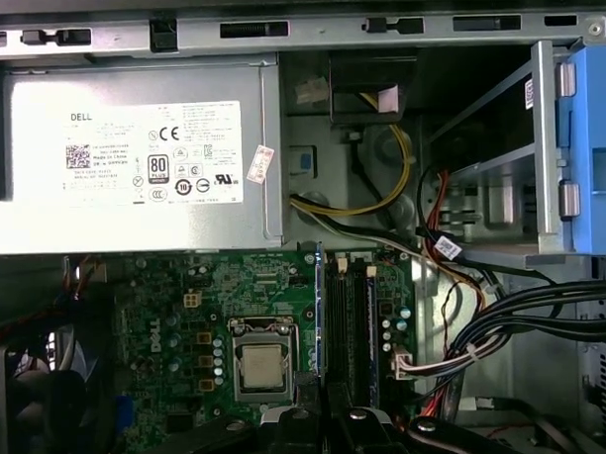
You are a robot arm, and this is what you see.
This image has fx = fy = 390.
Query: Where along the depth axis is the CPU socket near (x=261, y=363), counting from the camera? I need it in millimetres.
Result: 297 millimetres
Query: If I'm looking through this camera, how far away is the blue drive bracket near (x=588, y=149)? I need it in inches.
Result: 6.0 inches
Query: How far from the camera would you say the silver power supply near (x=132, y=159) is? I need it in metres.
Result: 0.163 metres
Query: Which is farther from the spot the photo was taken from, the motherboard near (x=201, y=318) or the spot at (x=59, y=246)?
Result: the motherboard near (x=201, y=318)
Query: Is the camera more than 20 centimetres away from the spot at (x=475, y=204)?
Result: yes
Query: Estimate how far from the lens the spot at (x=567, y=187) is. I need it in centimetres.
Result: 15.8 centimetres
